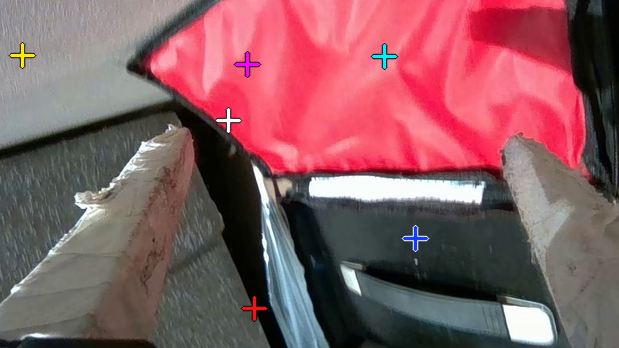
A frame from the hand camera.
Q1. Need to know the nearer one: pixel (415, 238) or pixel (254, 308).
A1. pixel (415, 238)

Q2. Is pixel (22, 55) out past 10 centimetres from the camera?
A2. yep

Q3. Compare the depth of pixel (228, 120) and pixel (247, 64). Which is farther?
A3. pixel (228, 120)

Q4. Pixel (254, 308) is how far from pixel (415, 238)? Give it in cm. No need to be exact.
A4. 56 centimetres

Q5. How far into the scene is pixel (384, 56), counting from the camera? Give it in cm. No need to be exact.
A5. 24 centimetres

